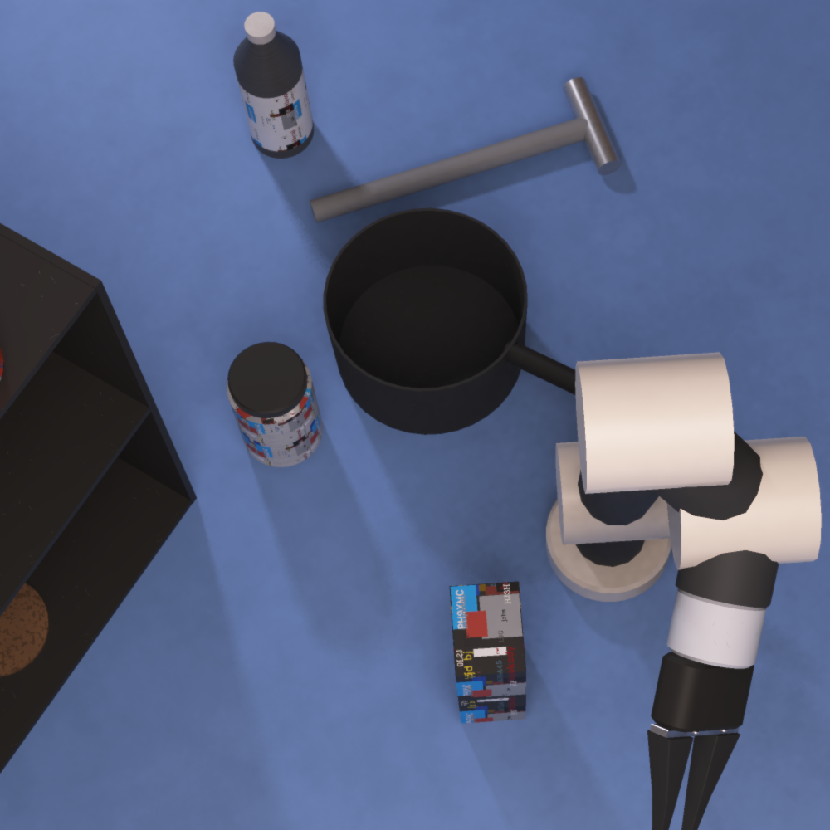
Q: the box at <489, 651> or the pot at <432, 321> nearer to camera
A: The box
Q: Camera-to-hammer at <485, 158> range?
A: 2.02 m
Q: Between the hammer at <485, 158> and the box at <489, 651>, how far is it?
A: 0.60 m
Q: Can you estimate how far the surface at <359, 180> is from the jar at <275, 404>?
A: 0.35 m
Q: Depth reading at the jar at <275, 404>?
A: 1.80 m
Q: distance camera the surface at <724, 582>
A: 1.38 m
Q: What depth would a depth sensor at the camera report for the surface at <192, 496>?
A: 1.89 m
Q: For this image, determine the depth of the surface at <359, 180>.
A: 2.04 m
